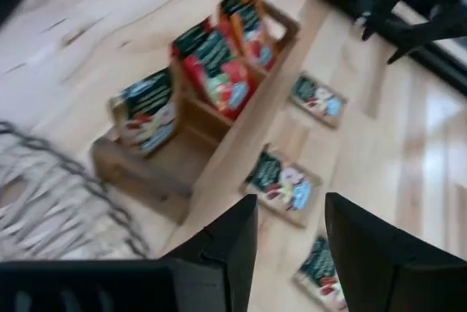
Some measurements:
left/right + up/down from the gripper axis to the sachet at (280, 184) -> right by 0.1 in / down by 2.6 in
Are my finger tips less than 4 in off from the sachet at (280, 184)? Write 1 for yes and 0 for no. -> 0
